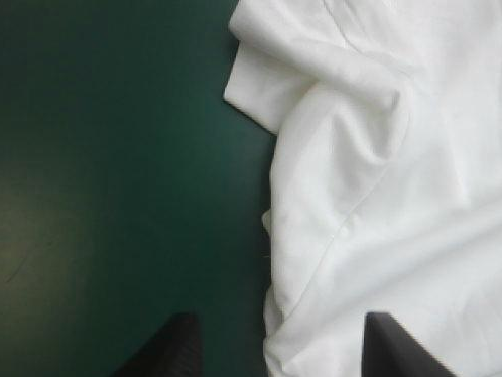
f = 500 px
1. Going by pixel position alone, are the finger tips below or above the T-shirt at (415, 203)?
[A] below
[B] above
[A]
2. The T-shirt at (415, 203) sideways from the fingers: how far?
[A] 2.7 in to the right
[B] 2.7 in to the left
[A]
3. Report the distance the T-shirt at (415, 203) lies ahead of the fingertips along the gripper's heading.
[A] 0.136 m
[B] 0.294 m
[A]
